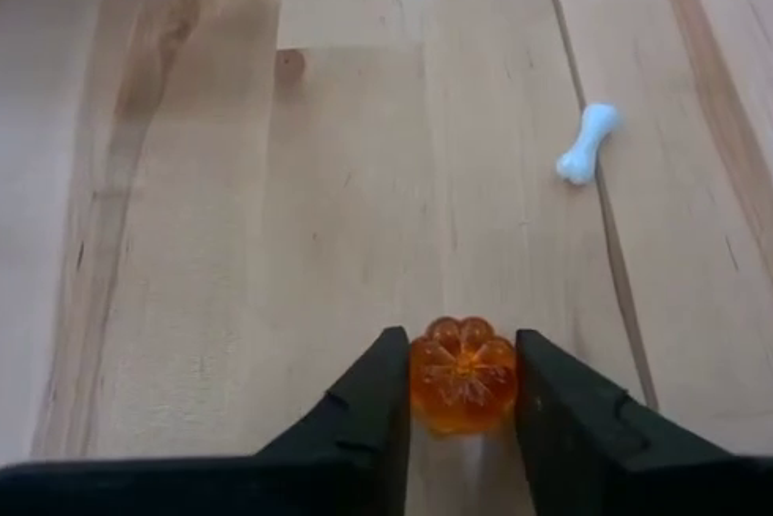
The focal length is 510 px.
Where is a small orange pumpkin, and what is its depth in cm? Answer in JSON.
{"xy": [463, 374], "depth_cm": 10.1}
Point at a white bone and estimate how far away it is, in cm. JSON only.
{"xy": [587, 142], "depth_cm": 13.2}
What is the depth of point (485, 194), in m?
0.129
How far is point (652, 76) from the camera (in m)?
0.145
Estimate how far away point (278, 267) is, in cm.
12.1
